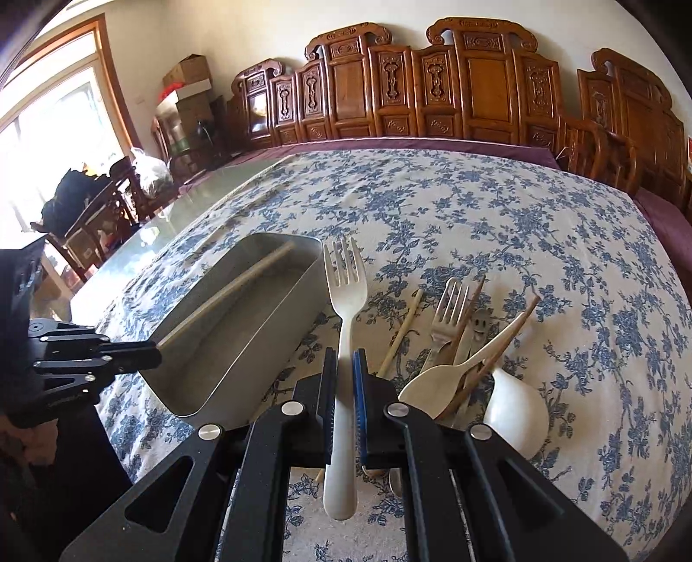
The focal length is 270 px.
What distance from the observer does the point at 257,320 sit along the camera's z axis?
0.275m

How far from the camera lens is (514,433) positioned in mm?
129

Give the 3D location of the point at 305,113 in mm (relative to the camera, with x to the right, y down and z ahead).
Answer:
(-233, -1051, 1308)

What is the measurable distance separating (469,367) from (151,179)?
212.2 cm

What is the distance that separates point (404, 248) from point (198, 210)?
0.570 meters

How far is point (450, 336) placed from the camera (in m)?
0.212

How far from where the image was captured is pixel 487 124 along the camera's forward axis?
0.882 metres

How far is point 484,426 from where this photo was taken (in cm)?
6.7

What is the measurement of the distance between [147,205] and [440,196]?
1.620 metres

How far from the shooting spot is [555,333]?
0.187m

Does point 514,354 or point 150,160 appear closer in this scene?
point 514,354

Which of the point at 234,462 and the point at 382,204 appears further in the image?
the point at 382,204

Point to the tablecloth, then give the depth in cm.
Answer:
[519,215], 31.9 cm

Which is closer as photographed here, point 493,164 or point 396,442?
point 396,442

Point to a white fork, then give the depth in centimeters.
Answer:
(346, 311), 17.2 centimeters

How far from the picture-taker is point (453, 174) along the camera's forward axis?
445mm

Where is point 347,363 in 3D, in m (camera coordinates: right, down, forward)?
(0.001, 0.033, 0.122)

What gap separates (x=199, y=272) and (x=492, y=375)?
40.5 centimetres

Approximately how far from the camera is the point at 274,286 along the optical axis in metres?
0.306
